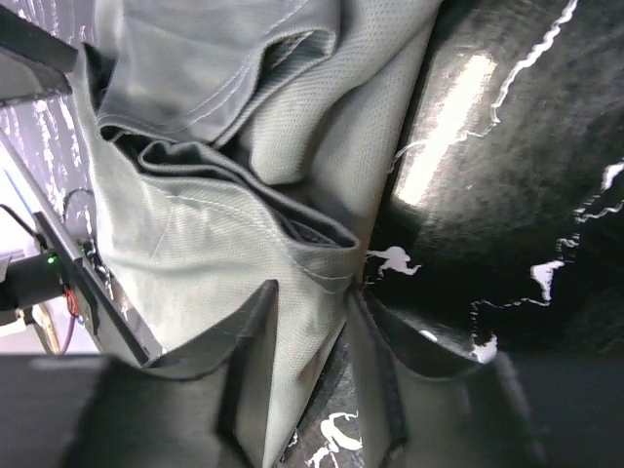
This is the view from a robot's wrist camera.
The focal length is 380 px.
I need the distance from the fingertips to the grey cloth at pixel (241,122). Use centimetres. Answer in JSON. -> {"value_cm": 6.9}
